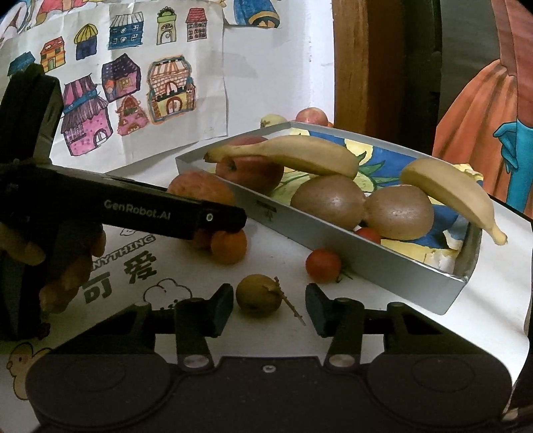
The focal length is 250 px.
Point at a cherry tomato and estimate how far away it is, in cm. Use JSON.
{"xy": [322, 263], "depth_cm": 17.2}
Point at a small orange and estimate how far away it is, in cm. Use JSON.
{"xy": [228, 247], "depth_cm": 18.8}
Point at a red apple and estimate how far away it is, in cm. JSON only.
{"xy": [313, 116], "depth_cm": 44.9}
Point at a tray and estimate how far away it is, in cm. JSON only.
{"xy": [422, 284], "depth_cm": 13.7}
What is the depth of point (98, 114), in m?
0.26
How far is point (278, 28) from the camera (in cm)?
37.6
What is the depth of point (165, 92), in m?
0.32
